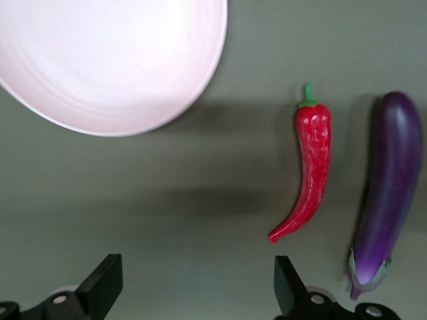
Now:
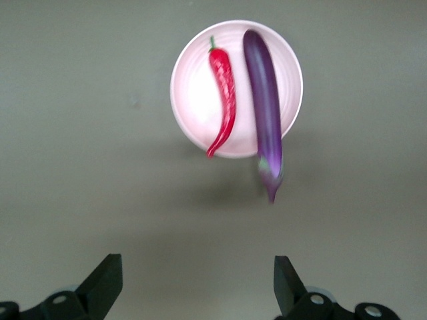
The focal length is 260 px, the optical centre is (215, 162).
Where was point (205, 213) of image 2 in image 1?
[70, 221]
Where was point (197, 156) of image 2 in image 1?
[47, 129]
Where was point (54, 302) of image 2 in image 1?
on the gripper
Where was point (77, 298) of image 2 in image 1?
on the gripper
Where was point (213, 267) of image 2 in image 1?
hidden
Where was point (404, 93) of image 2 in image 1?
[407, 42]
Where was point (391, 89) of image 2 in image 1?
[386, 34]
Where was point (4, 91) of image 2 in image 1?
out of view
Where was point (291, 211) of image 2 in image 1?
[210, 225]
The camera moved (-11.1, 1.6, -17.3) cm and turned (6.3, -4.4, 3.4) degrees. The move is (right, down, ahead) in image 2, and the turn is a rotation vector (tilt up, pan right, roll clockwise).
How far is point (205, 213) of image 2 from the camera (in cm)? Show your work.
In image 1: (70, 221)
Lens distortion: small
With the camera's turn undone = (70, 221) rotated by (-6.3, 4.4, -3.4) degrees = (95, 257)
Shift in x = 95 - 205 = -110 px
Pixels from centre = 95 - 215 = -120 px
Depth = (focal length * move right - pixels from centre * move ahead) / shift = (260 * (-11.1) - (-120) * (-17.3)) / (-110) = (-2886 - 2076) / (-110) = -4962 / (-110) = 45.1 cm
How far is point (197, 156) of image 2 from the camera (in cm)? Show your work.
In image 1: (47, 129)
Lens distortion: small
With the camera's turn undone = (47, 129) rotated by (-6.3, 4.4, -3.4) degrees = (74, 168)
Shift in x = 74 - 197 = -123 px
Pixels from centre = 74 - 215 = -141 px
Depth = (focal length * move right - pixels from centre * move ahead) / shift = (260 * (-11.1) - (-141) * (-17.3)) / (-123) = (-2886 - 2439.3) / (-123) = -5325.3 / (-123) = 43.3 cm
